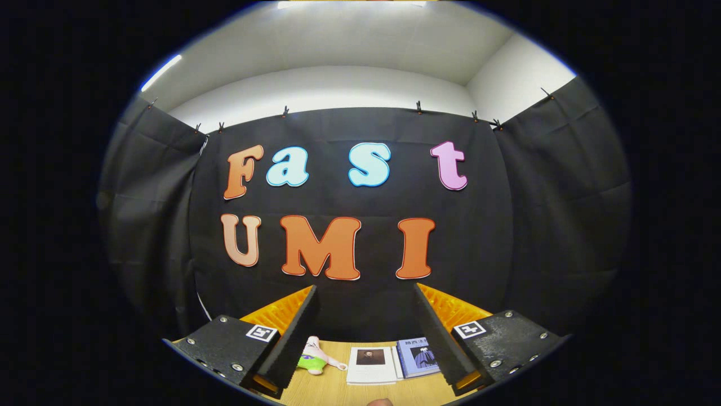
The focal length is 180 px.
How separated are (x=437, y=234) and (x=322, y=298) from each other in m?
0.63

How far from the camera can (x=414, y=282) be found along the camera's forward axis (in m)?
0.76

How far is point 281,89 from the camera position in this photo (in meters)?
1.39

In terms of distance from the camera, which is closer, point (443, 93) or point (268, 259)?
point (268, 259)

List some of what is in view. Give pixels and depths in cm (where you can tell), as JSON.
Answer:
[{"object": "small plush toy", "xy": [313, 358]}, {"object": "white booklet", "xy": [370, 365]}, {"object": "black cloth wall", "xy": [360, 197], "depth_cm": 84.7}, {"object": "wooden table", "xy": [332, 389]}, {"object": "blue book", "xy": [417, 356]}]

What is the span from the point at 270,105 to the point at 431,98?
64.26 inches

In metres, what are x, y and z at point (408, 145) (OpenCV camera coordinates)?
(0.226, -0.400, 0.918)

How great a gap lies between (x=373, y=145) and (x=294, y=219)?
22.89 inches

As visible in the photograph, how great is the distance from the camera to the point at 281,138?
932mm

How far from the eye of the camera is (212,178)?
88.3 cm

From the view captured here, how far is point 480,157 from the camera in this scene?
92.3 centimetres

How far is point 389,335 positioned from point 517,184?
46.84 inches

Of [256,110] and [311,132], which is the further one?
[256,110]

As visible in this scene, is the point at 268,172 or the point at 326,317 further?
the point at 268,172

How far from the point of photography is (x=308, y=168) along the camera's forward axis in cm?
87.8

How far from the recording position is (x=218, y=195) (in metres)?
0.86

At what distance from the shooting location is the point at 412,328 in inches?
27.25

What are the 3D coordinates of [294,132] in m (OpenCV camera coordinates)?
(-0.417, -0.520, 0.939)
